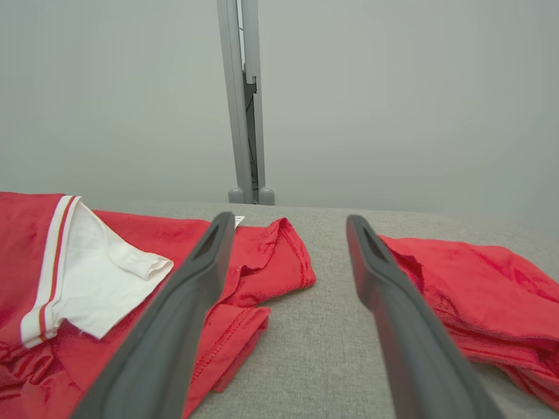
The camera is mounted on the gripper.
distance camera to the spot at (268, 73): 579 mm
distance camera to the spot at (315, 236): 338 mm
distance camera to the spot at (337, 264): 290 mm
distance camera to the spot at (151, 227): 306 mm
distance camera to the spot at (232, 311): 207 mm
